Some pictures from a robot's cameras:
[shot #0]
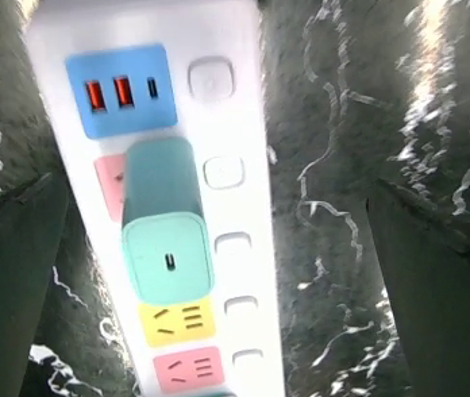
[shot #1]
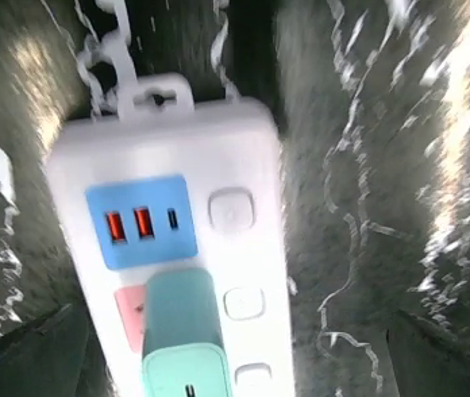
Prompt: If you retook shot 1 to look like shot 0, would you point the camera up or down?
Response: down

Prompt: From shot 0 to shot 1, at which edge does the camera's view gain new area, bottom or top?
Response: top

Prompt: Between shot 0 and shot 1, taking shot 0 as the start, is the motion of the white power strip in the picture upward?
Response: no

